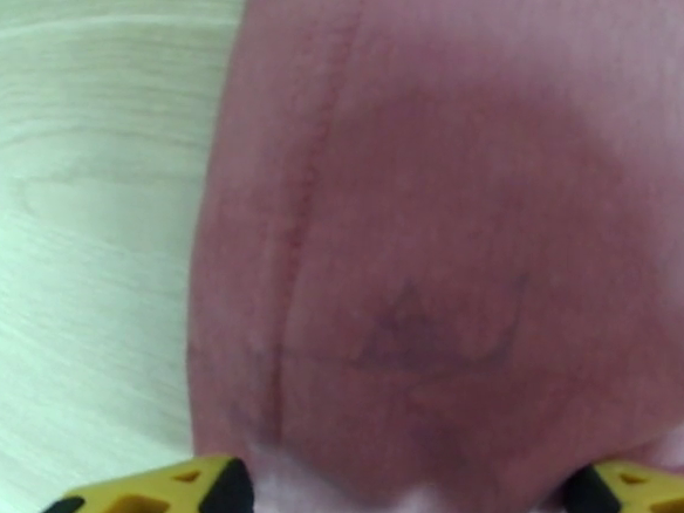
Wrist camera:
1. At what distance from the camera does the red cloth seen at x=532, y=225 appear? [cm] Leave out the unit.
7.8
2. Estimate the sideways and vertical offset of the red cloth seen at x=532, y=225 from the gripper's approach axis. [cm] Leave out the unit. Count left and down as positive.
[-1.9, -5.1]
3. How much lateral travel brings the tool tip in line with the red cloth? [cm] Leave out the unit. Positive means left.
-1.9
